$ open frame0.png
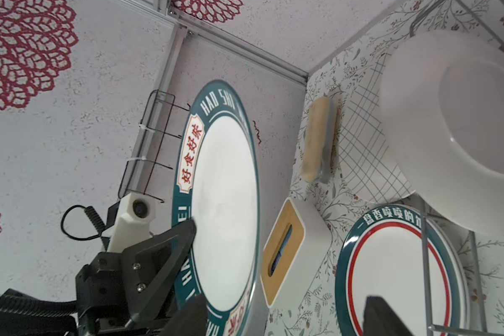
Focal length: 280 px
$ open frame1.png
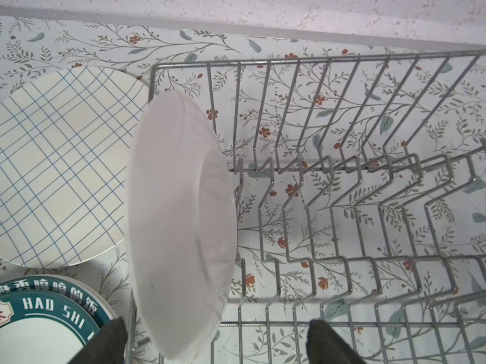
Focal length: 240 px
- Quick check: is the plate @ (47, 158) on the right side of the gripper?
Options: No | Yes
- No
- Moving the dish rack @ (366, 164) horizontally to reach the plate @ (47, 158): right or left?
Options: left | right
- left
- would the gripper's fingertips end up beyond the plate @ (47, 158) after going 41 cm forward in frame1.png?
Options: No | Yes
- Yes
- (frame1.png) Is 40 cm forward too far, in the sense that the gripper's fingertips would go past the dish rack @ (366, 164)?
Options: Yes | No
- Yes
